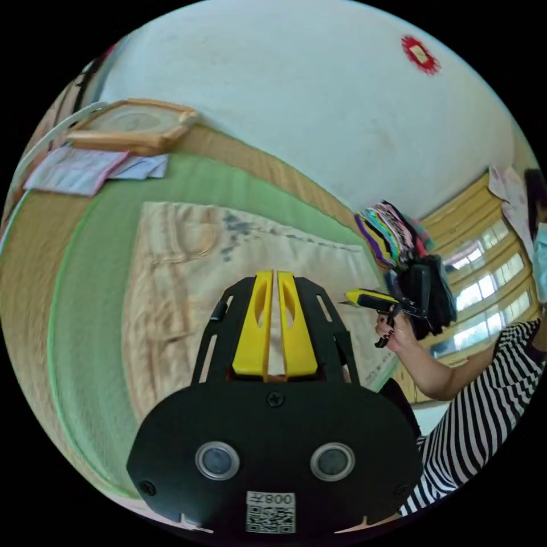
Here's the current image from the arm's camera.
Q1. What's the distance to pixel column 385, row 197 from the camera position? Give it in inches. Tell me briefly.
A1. About 42.5 inches.

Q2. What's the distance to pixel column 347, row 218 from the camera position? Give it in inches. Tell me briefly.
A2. About 40.3 inches.

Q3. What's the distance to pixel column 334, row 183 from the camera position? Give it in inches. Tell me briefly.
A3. About 38.3 inches.

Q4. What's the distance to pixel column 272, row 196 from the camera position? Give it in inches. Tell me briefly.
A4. About 22.1 inches.

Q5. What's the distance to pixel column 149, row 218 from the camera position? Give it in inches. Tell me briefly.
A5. About 10.4 inches.

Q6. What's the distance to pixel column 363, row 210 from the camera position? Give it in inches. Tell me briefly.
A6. About 44.2 inches.

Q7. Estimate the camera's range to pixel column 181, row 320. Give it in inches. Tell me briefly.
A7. Its depth is about 9.4 inches.

